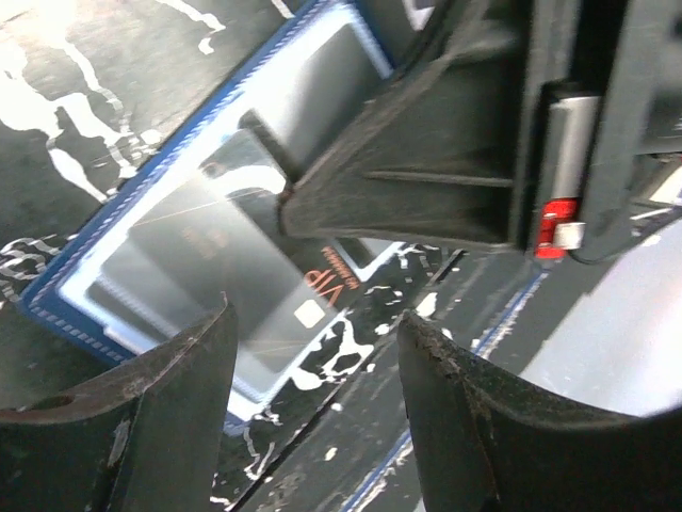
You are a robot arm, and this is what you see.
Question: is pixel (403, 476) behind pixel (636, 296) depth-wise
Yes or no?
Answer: no

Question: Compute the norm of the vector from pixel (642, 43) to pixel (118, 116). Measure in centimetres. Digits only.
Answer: 14.3

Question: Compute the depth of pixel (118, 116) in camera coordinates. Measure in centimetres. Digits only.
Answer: 14.2

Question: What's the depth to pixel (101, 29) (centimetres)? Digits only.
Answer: 13.3

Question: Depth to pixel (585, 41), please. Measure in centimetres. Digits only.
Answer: 11.9

